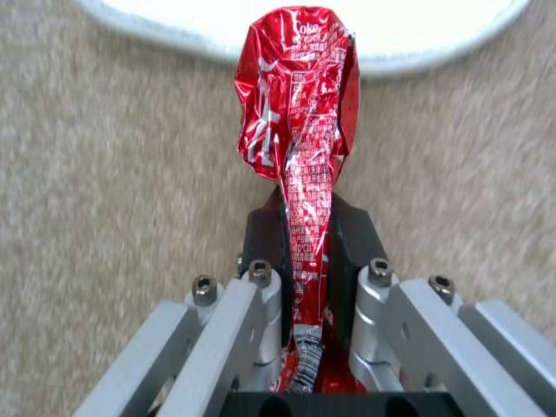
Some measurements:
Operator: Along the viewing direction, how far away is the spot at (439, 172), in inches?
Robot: around 5.9 inches
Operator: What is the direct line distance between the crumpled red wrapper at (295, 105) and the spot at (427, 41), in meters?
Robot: around 0.088 meters
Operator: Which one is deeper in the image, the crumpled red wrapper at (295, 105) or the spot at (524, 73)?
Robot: the spot at (524, 73)
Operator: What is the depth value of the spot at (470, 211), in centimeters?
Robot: around 14.4 centimeters
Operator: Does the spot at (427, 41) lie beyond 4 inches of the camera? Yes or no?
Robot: yes
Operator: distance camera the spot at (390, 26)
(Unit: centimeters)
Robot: around 15.3 centimeters
